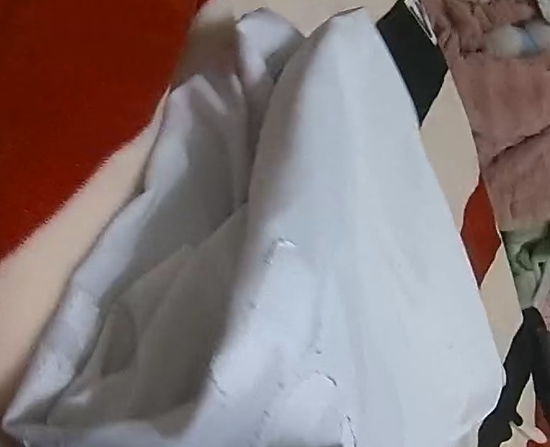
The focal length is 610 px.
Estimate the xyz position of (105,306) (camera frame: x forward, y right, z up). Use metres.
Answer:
(0.137, -0.039, -0.019)

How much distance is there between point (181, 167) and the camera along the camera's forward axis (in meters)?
0.17

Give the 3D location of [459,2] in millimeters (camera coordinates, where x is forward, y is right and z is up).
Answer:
(1090, 354, 434)

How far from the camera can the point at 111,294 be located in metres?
0.14

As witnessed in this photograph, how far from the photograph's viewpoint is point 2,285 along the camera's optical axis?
0.12 m

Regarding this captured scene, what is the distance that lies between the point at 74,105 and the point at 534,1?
3.790ft

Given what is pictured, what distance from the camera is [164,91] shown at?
7.12 inches

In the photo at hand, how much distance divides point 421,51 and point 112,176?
0.43 m

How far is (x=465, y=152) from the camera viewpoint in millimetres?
581

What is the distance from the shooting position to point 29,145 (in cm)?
13.0

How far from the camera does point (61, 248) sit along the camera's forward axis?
0.444 ft

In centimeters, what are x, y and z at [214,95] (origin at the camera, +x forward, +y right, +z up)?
(18.5, -1.8, 4.0)

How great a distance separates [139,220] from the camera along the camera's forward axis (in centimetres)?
15.6

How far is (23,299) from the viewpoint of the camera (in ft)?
0.41
